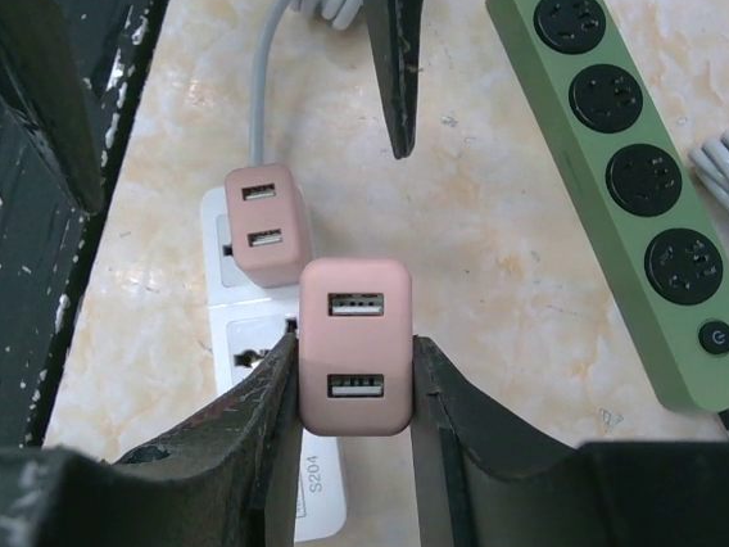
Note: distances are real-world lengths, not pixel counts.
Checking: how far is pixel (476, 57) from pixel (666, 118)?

about 10.9 cm

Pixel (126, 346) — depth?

about 27.2 cm

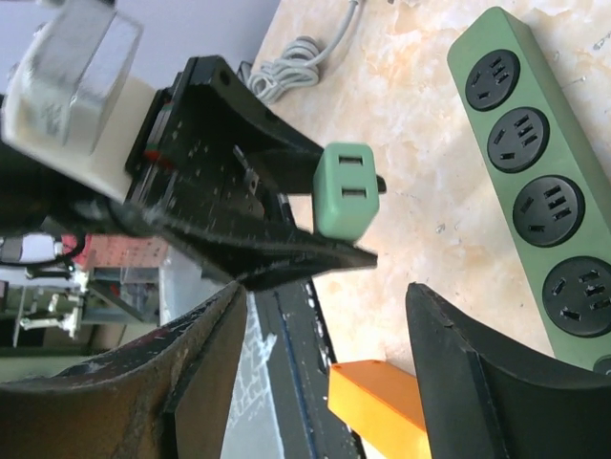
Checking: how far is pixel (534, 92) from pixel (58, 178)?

about 25.5 cm

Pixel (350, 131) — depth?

about 41.4 cm

